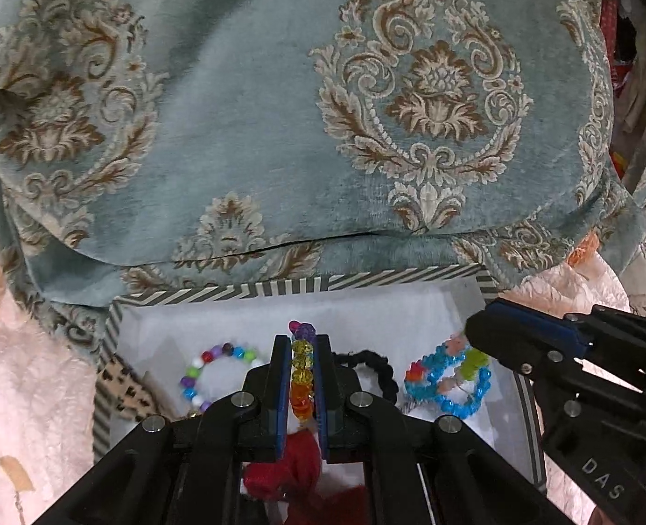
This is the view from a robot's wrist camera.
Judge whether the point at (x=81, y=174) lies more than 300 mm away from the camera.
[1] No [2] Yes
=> 1
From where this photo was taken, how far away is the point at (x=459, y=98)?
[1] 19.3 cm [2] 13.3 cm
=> 1
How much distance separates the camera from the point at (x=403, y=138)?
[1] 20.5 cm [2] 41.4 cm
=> 1
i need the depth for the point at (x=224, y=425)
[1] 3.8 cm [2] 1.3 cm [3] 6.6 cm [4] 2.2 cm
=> 3
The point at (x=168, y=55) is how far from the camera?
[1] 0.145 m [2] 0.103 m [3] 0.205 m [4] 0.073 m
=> 1
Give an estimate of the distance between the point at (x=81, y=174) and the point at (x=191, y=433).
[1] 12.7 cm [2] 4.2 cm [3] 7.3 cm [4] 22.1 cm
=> 4
